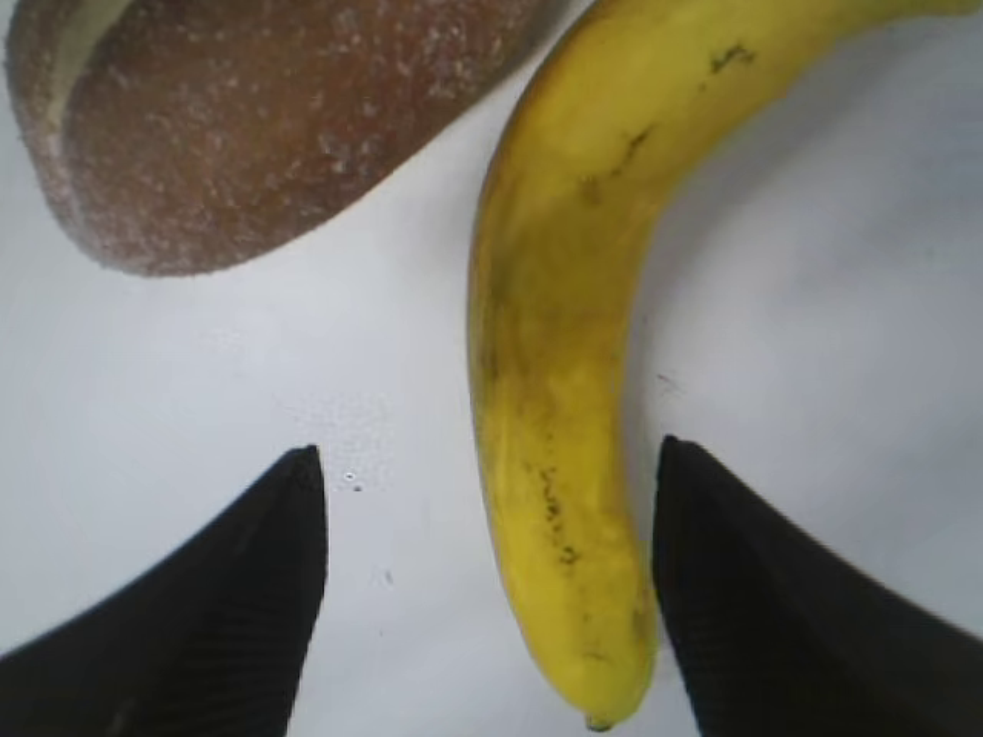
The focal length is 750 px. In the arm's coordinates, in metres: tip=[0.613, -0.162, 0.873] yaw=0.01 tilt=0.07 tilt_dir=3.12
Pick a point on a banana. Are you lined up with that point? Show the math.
Banana: pixel (562, 307)
Spot straight below the gripper: (496, 392)
Gap right in the picture ≈ 0.013 m
Gap up in the picture ≈ 0.019 m
Picture right, in the arm's axes = (cos(yaw), sin(yaw)) = (cos(0.01), sin(0.01)) = (1.000, 0.010)
Picture up, in the arm's axes = (-sin(yaw), cos(yaw)) = (-0.010, 1.000)
Move = gap right * picture right + gap up * picture up = 0.013 * (1.000, 0.010) + 0.019 * (-0.010, 1.000) = (0.013, 0.019) m
Goal = tip + move = (0.613, -0.162) + (0.013, 0.019) = (0.626, -0.143) m
Length of the move = sqrt(0.013^2 + 0.019^2) = 0.023 m
Lined up (within 0.02 m)? 0.023 >= 0.02, so no
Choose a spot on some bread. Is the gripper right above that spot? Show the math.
Bread: pixel (275, 108)
Spot straight below the gripper: (496, 392)
Gap right in the picture ≈ -0.032 m
Gap up in the picture ≈ 0.058 m
Picture right, in the arm's axes = (cos(yaw), sin(yaw)) = (cos(0.01), sin(0.01)) = (1.000, 0.010)
Picture up, in the arm's axes = (-sin(yaw), cos(yaw)) = (-0.010, 1.000)
Move = gap right * picture right + gap up * picture up = -0.032 * (1.000, 0.010) + 0.058 * (-0.010, 1.000) = (-0.033, 0.058) m
Goal = tip + move = (0.613, -0.162) + (-0.033, 0.058) = (0.580, -0.104) m
Length of the move = sqrt((-0.033)^2 + 0.058^2) = 0.067 m
Lined up (within 0.02 m)? 0.067 >= 0.02, so no
